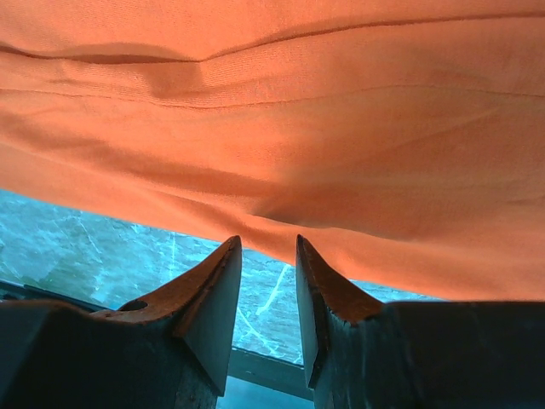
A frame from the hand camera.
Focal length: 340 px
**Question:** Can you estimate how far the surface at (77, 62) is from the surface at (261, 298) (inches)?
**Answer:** 7.6 in

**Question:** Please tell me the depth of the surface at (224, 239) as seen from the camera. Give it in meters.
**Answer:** 0.181 m

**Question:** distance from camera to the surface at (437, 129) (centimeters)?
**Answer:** 10.4 cm

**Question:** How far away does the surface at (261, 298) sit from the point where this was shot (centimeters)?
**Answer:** 25.6 cm

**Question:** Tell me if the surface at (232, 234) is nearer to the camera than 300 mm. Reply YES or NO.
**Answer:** YES

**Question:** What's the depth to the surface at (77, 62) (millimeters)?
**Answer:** 126 mm

